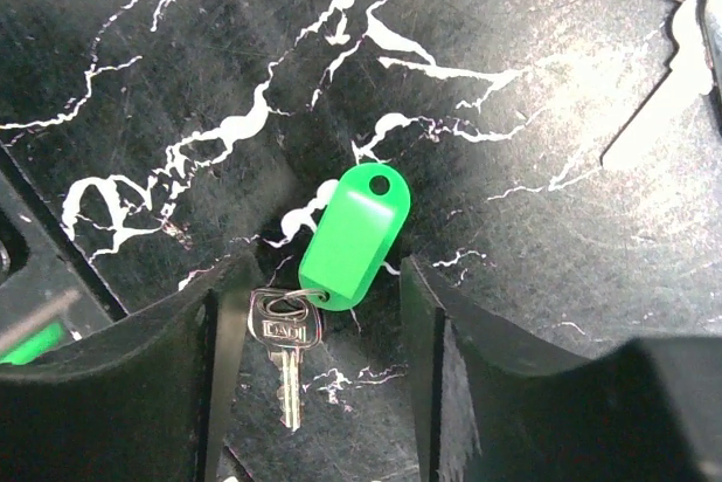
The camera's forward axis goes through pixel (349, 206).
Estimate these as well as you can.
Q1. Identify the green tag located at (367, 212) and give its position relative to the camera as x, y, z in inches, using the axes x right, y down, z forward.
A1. [0.2, 0.1, 5.7]

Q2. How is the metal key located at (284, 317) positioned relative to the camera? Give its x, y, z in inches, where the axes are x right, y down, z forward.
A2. [-0.8, 1.4, 6.4]

